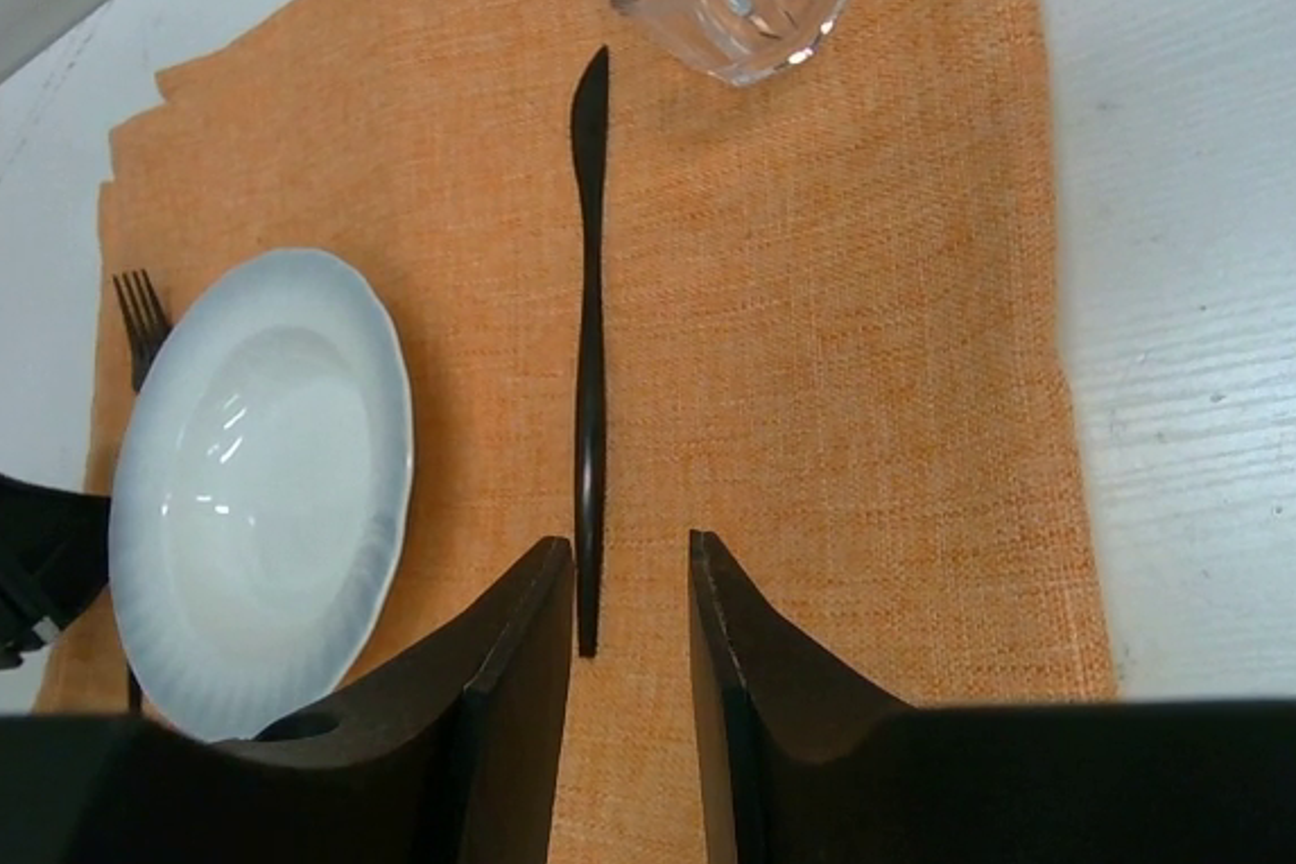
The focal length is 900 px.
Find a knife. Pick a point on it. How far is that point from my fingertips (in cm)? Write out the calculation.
Where the fingertips would meet: at (628, 554), depth ≈ 14.9 cm
Knife: at (589, 342), depth ≈ 29.6 cm
Forward = object depth - fingertip depth = 29.6 - 14.9 = 14.7 cm
Right of the fingertips ≈ -1.8 cm
Down from the fingertips ≈ -5.1 cm
Distance = √(forward² + right² + down²) = √(14.7² + (-1.8)² + (-5.1)²) = 15.7 cm
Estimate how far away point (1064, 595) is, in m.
0.190
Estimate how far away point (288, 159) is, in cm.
40.0
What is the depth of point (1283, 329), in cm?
20.3
